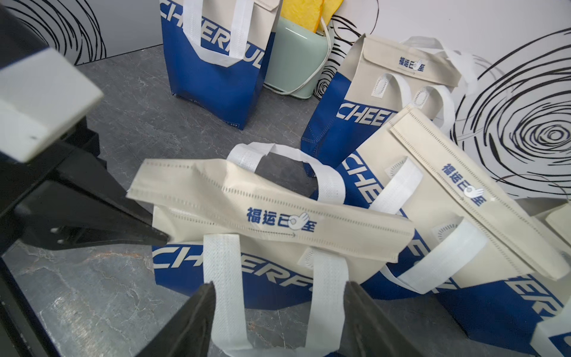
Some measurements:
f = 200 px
- How far should the end effector advance along its axis to be level with the white handle at (x=209, y=56)?
- About 294mm.
- Relative to my gripper, is the white handle at (x=209, y=56) on the left or the right?
- Left.
- From the gripper's perspective, how far above or below its aim is the white handle at (x=209, y=56)?
- 107mm up.
